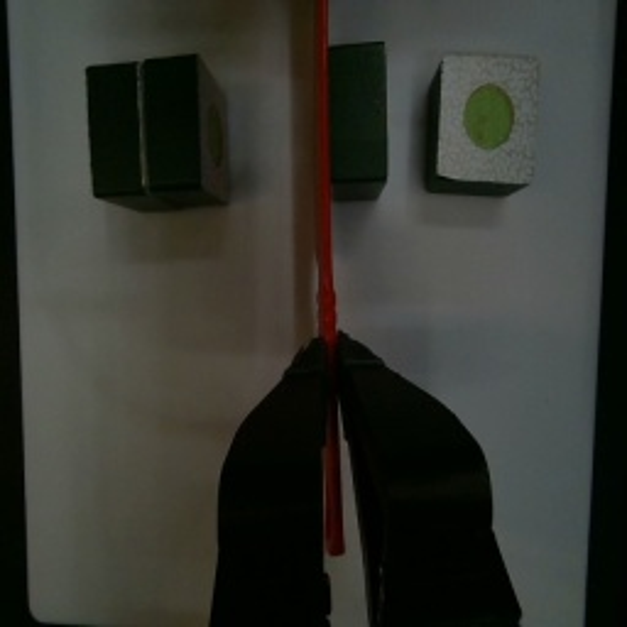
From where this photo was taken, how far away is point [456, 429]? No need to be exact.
Roughly 3 inches.
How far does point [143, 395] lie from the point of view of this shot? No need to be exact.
Roughly 7 inches.
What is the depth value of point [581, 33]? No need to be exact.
Roughly 6 inches.
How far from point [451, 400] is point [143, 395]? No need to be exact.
Roughly 6 inches.
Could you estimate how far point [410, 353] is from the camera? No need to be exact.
Roughly 7 inches.
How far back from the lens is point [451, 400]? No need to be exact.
Roughly 7 inches.
